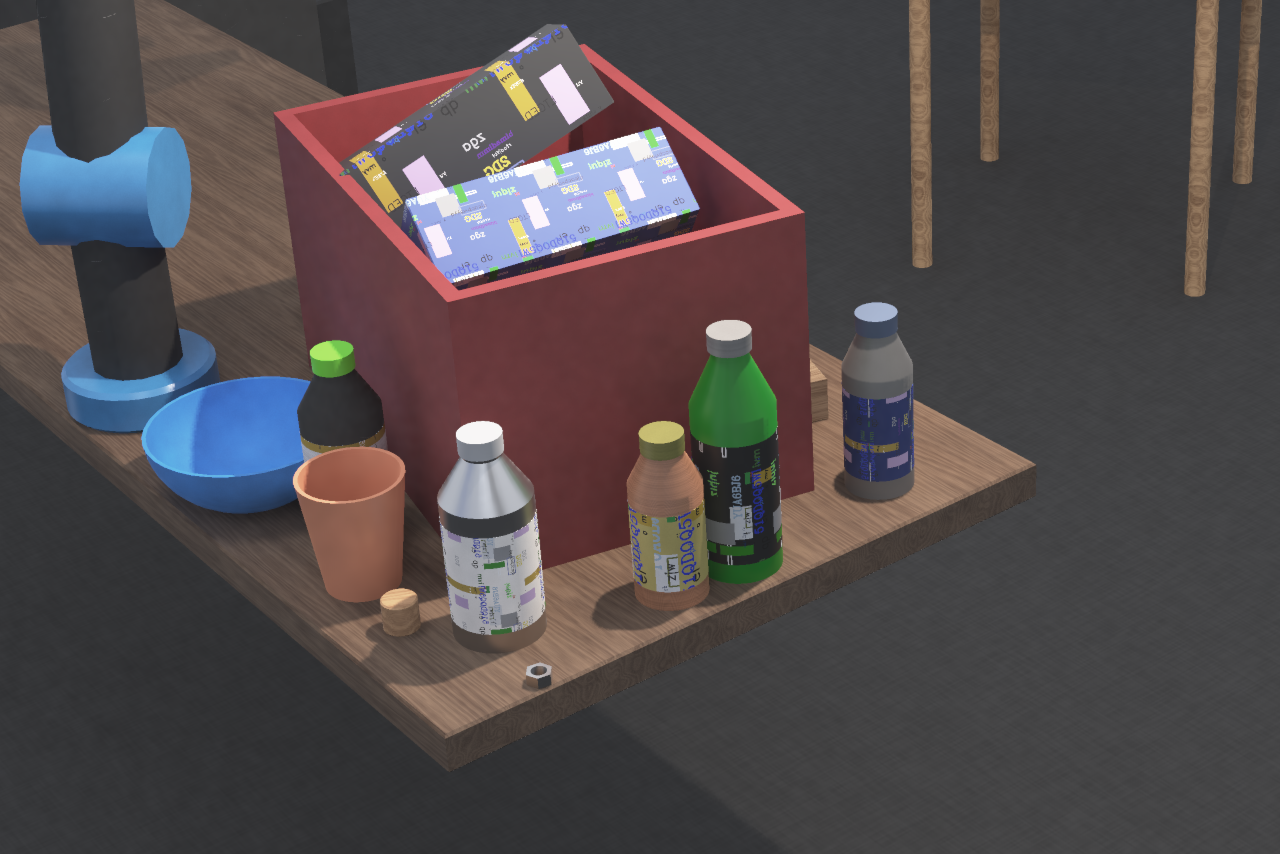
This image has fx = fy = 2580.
* **real distance the cup located at <355, 519> to the box located at <483, 122> (cm):** 33
* **real distance the spot at pixel <775, 470> to the spot at pixel <1115, 730> (cm):** 103
* **real distance the cylinder located at <400, 612> to the spot at pixel <154, 438> (cm):** 29
